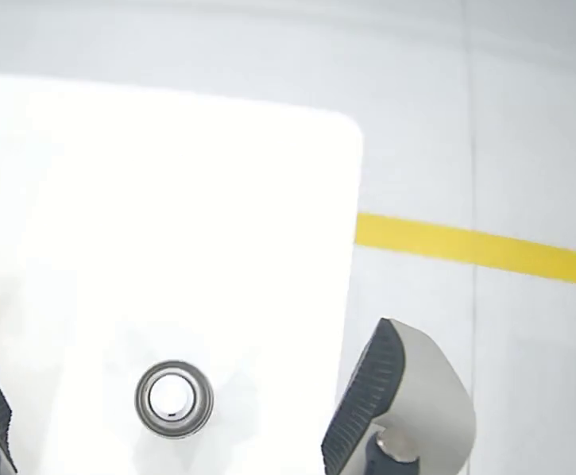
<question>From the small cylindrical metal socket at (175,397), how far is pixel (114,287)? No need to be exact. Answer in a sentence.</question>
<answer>Measured in 3D, the distance from the small cylindrical metal socket at (175,397) to pixel (114,287) is 153 millimetres.</answer>
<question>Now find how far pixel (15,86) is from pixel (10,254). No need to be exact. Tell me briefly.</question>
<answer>The distance of pixel (10,254) from pixel (15,86) is about 181 millimetres.</answer>
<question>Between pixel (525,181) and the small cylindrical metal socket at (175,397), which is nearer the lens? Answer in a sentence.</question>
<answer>When the small cylindrical metal socket at (175,397) and pixel (525,181) are compared by distance to the camera, the closer is the small cylindrical metal socket at (175,397).</answer>
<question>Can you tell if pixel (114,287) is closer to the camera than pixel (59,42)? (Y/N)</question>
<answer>Y.</answer>
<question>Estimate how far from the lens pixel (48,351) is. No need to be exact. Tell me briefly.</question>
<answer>The depth of pixel (48,351) is 265 millimetres.</answer>
